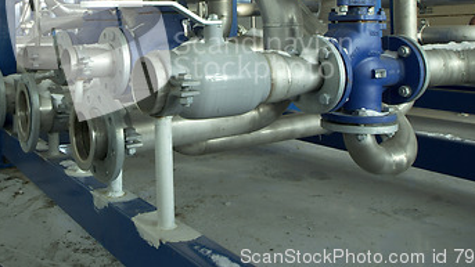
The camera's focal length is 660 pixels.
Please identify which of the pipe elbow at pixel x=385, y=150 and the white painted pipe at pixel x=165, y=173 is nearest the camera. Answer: Looks like the white painted pipe.
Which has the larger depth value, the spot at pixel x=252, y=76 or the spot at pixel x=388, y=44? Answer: The more distant is the spot at pixel x=388, y=44.
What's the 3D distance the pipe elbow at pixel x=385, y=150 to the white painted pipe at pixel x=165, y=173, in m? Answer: roughly 0.93 m
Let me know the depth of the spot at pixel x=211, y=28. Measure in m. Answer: About 1.88 m from the camera.
